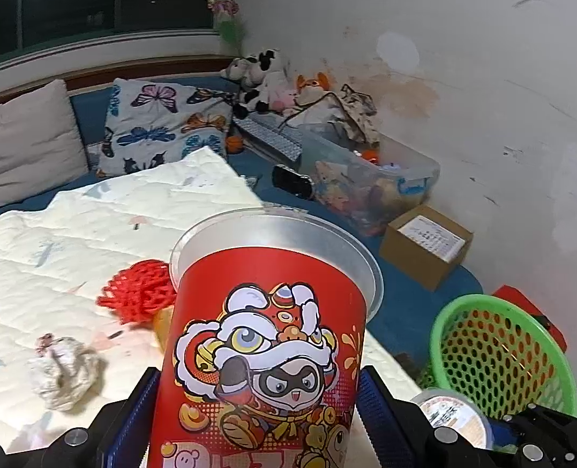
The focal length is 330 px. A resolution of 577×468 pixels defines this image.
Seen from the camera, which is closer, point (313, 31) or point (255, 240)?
point (255, 240)

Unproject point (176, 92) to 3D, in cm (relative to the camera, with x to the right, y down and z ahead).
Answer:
(-49.7, -68.0, 137.9)

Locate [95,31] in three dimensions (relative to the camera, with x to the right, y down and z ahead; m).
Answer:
(-1.217, -1.443, 1.632)

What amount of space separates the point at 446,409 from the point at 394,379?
0.087m

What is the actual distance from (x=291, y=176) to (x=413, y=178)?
44.6cm

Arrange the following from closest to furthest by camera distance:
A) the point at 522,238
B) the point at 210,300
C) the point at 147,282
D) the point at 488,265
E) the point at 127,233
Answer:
1. the point at 210,300
2. the point at 147,282
3. the point at 127,233
4. the point at 522,238
5. the point at 488,265

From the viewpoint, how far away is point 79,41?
1.544m

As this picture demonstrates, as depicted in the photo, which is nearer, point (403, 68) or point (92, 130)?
point (403, 68)

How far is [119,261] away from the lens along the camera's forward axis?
346 millimetres

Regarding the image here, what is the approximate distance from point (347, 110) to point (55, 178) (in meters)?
1.210

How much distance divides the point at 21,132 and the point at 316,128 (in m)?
1.207

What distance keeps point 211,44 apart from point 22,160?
1.554 meters

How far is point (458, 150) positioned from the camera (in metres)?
0.944

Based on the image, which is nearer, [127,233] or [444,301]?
[127,233]

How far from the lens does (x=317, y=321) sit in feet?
0.305

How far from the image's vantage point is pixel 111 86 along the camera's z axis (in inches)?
51.11

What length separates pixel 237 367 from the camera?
0.081 m

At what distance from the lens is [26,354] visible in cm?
22.0

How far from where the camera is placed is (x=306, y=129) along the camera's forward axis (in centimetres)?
115.6

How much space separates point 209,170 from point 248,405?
0.478 metres

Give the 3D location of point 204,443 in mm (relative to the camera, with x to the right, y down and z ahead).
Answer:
(-21, 53, 69)

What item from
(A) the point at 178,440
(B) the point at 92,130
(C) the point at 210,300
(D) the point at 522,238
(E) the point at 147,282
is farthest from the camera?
(B) the point at 92,130

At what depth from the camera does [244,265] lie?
98mm
